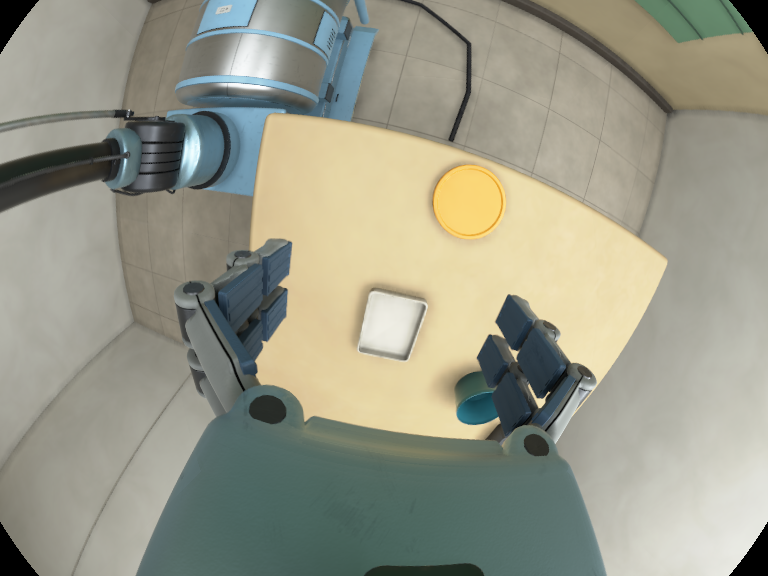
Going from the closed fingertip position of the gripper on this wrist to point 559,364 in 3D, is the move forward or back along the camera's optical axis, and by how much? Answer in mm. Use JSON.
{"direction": "back", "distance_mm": 61}

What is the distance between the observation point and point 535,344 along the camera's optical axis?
106 mm

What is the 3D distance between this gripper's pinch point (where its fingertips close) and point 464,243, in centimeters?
26.2

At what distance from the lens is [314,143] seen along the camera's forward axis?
322mm

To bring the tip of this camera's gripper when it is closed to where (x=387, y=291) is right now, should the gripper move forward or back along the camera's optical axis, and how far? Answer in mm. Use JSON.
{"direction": "forward", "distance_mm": 253}

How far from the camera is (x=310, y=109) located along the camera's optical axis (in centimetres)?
63.4

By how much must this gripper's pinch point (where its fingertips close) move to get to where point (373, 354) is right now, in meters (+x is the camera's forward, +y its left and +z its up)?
(0.297, 0.023, -0.102)

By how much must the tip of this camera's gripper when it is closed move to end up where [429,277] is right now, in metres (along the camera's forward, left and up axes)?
(0.251, -0.062, 0.026)

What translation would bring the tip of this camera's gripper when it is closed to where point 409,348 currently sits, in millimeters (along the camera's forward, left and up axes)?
(301, -38, -92)

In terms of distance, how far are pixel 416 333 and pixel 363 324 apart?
85 millimetres

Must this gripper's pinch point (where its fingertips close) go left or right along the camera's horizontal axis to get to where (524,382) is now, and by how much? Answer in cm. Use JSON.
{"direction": "right", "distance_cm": 6.6}

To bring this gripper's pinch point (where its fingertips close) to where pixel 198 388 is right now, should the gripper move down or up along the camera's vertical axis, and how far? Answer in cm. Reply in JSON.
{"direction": "down", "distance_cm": 3.1}

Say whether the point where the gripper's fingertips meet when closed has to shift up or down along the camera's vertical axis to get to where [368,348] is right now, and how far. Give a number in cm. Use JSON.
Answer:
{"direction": "down", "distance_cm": 9.4}

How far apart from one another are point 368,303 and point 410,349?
0.362 ft

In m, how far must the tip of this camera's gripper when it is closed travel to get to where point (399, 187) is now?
0.244

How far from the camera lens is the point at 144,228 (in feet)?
4.076

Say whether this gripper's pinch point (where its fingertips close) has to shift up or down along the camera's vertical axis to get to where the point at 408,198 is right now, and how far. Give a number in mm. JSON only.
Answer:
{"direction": "up", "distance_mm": 131}

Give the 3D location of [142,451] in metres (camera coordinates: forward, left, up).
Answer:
(0.838, 1.286, -0.871)

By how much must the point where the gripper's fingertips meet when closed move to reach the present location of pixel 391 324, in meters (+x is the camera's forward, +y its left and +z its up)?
(0.286, -0.006, -0.049)

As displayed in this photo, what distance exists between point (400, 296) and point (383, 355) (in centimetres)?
11.7
